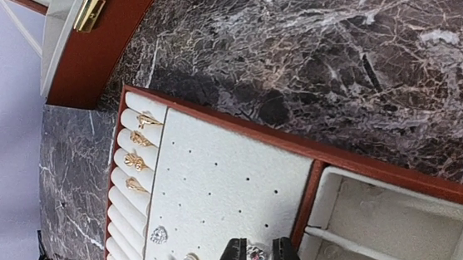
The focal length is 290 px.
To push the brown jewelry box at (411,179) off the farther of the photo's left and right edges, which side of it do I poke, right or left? Right
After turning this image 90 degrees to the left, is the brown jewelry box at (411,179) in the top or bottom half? Top
